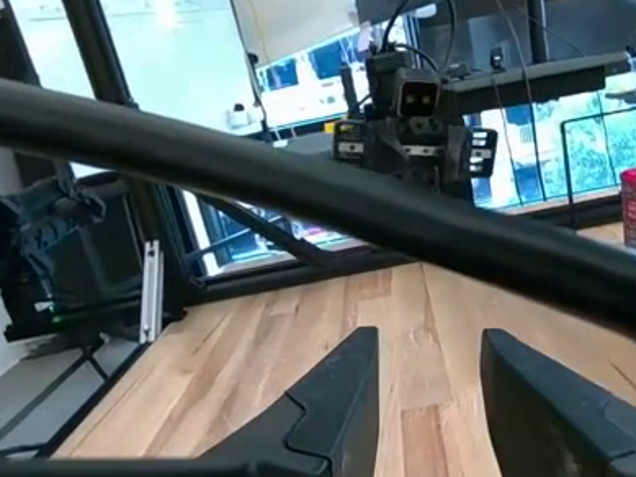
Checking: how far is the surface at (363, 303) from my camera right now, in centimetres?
approx. 64.7 cm
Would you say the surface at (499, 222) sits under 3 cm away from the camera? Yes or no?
no
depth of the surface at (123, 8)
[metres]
approx. 2.650 m
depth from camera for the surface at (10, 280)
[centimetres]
approx. 84.8 cm
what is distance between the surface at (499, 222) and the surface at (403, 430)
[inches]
approx. 14.7 in
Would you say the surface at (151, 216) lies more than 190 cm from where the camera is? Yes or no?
no
